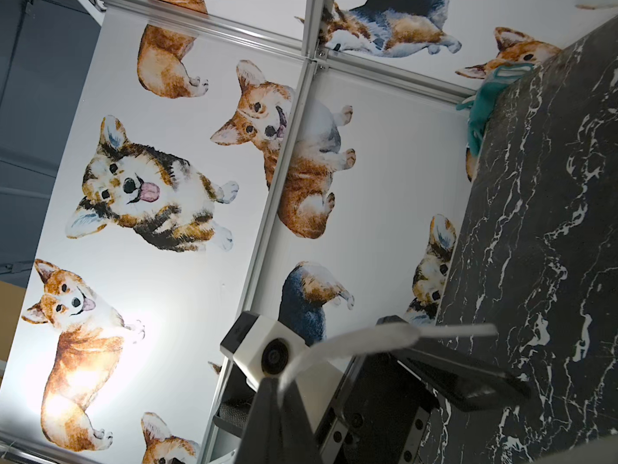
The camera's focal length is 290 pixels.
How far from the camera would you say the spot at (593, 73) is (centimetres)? 45.3 centimetres or so.
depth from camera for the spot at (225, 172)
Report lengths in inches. It's 27.7 inches away.
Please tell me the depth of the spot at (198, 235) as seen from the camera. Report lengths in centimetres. 70.2 centimetres or so.
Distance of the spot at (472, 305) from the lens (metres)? It's about 0.566 metres away.
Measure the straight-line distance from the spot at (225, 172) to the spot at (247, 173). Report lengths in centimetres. 5.7 centimetres or so.
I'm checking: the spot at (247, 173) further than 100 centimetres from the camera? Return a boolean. false
